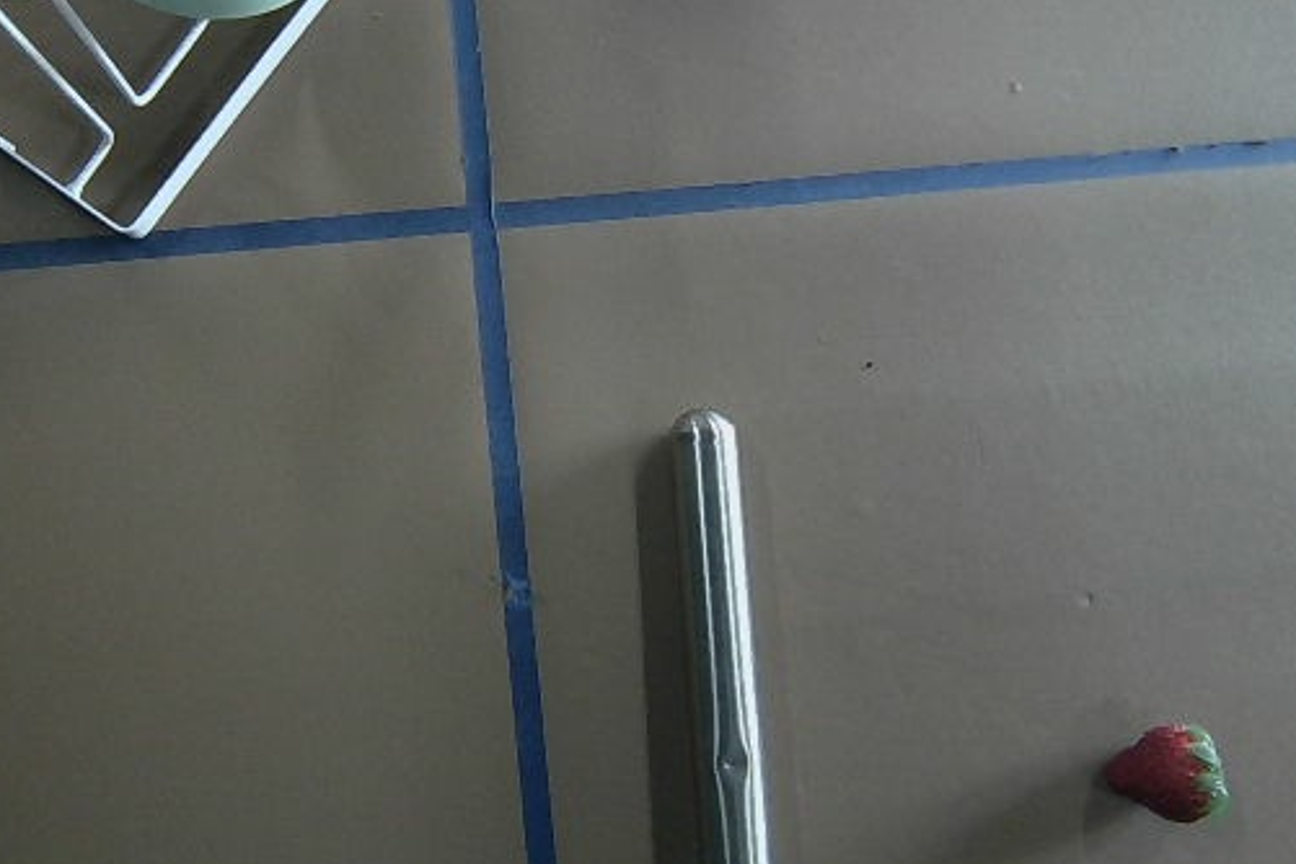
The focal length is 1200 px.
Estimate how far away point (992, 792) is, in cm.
42.3
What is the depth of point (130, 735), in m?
0.407
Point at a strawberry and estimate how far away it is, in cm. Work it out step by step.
Pixel: (1170, 772)
Opposite edges: (1139, 804), (1215, 747)
Span in the image = √((1215 − 1139)² + (804 − 747)²) = 95 px
True span ≈ 3.2 cm
Depth = focal length × true span / span in the image = 1200 × 3.2 / 95 = 40.4 cm
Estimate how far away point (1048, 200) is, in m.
0.451
